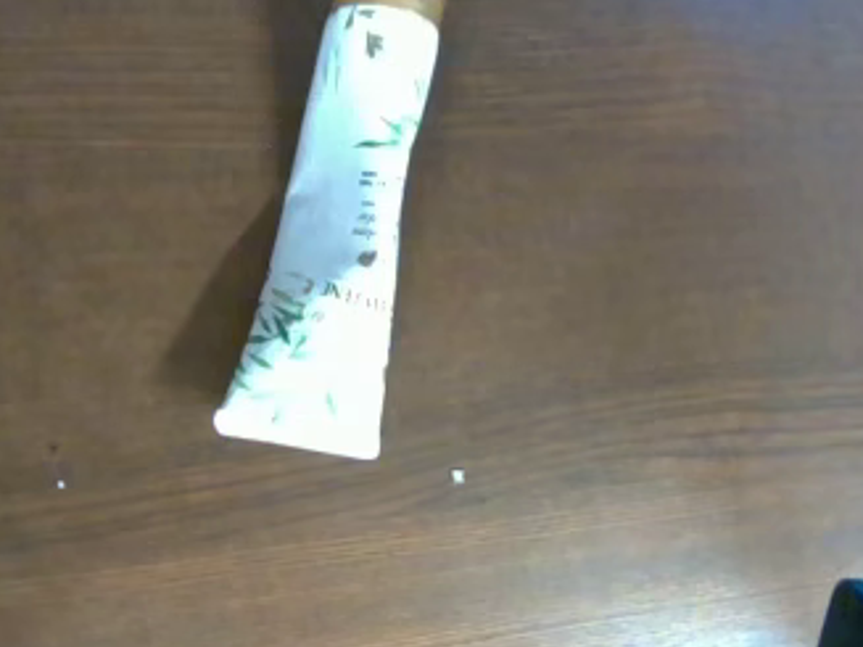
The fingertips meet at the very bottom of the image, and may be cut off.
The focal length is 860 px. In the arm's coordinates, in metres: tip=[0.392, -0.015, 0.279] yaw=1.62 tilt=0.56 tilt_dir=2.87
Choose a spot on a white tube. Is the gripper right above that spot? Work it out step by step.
White tube: pixel (304, 400)
Going straight down, the gripper lands at: (272, 455)
Error right in the image ≈ 0.011 m
Error up in the image ≈ 0.024 m
Image right, in the arm's axes = (cos(yaw), sin(yaw)) = (cos(1.62), sin(1.62)) = (-0.049, 0.999)
Image up, in the arm's axes = (-sin(yaw), cos(yaw)) = (-0.999, -0.049)
Move = error right × image right + error up × image up = 0.011 × (-0.049, 0.999) + 0.024 × (-0.999, -0.049) = (-0.025, 0.010) m
New position = tip + move = (0.392, -0.015) + (-0.025, 0.010) = (0.367, -0.005) m
Distance to move = √((-0.025)² + 0.010²) = 0.027 m
Lined up (within 0.02 m)? 0.027 ≥ 0.02, so no
